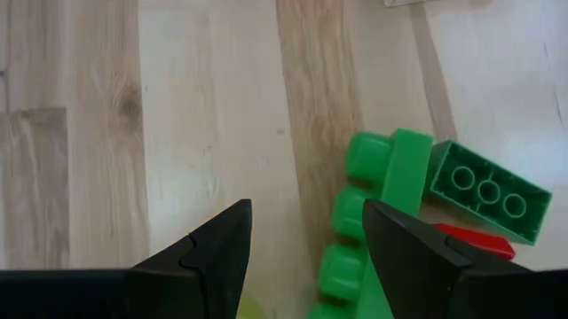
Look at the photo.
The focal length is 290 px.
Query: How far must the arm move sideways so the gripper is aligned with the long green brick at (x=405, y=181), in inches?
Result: My estimate is 1.9 in to the right.
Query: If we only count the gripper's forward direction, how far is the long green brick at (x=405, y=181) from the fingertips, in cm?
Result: About 3.5 cm.
